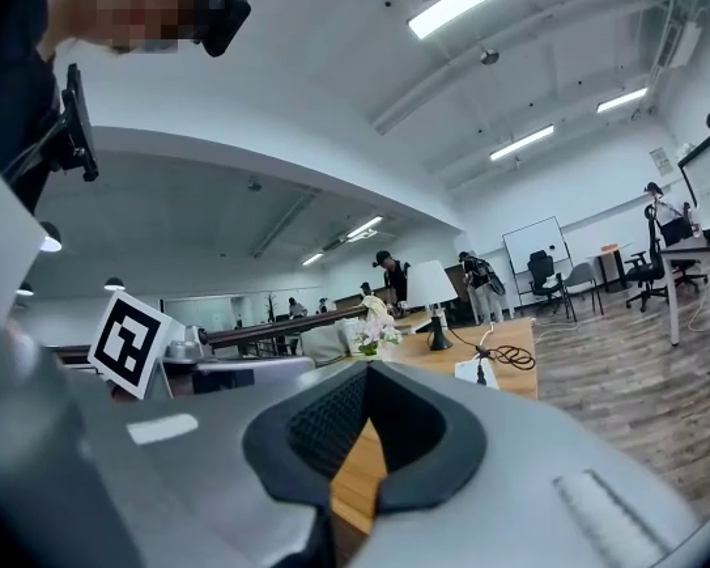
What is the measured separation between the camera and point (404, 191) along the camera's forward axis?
8.124ft

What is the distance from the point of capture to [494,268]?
3.670 metres

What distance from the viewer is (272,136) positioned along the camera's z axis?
1.284 meters

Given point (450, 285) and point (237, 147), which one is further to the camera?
point (237, 147)

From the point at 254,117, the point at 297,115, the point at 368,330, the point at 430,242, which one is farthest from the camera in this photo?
the point at 430,242

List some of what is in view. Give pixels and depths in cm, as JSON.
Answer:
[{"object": "strip", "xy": [480, 374], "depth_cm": 34.7}]

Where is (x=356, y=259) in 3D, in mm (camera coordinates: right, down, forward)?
(34, -710, 5778)

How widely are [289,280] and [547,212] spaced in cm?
668.8

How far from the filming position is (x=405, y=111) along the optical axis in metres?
2.030

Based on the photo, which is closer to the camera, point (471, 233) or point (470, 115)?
point (470, 115)

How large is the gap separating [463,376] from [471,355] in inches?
8.58

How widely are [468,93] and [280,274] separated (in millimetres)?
6101

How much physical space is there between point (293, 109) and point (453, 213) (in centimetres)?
357.8

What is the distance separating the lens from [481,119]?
2222 mm

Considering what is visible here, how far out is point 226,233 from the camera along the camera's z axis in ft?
14.054

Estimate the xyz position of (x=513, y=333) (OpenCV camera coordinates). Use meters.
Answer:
(0.606, 0.204, 0.629)

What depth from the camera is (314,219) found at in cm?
460.5

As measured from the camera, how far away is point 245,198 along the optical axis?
10.653 ft
